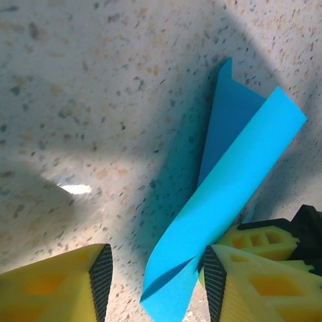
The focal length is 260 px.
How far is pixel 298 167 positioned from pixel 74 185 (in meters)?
0.213

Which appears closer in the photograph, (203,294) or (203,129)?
(203,129)

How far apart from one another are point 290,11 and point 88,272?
140 mm

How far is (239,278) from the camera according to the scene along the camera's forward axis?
65 mm

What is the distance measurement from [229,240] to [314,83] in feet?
0.396

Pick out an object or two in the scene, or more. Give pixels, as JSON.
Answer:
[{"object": "paper", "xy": [235, 174]}]

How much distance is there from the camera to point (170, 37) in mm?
87

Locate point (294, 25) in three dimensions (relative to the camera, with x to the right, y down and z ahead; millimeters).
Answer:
(67, -68, 131)

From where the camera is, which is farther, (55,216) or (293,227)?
(293,227)

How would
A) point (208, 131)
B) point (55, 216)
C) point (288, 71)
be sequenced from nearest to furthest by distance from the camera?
point (55, 216)
point (208, 131)
point (288, 71)

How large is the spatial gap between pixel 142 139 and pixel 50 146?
1.37 inches

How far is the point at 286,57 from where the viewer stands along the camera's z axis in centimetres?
14.0

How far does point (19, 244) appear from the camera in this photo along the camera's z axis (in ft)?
0.281

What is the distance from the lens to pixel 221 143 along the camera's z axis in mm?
116

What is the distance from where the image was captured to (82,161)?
0.285 ft

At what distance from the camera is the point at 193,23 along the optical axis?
0.299 ft

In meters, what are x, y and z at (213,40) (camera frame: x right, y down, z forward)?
(0.020, -0.046, 0.101)

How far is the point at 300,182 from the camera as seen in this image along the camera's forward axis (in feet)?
0.857
